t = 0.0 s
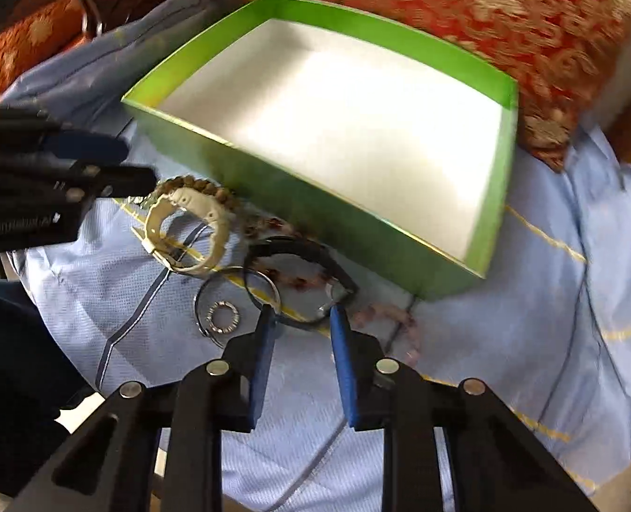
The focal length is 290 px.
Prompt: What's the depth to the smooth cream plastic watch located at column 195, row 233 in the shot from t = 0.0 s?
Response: Roughly 20.6 cm from the viewpoint.

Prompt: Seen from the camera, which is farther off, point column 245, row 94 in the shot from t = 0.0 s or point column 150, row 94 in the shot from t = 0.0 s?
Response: Point column 245, row 94 in the shot from t = 0.0 s, it's more distant.

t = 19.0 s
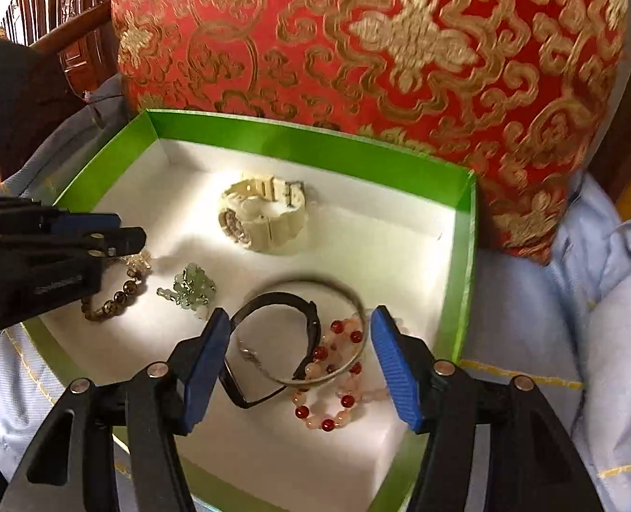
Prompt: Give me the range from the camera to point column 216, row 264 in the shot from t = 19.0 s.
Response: Around 20.5 cm.

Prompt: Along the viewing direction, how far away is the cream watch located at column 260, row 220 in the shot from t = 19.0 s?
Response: I'd say 18.0 cm.

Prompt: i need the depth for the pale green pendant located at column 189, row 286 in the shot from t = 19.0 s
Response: Its depth is about 18.5 cm.

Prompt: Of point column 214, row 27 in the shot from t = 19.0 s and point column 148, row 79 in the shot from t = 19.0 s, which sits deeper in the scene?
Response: That would be point column 148, row 79 in the shot from t = 19.0 s.

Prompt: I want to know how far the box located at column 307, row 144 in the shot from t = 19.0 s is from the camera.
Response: Roughly 18.3 cm.

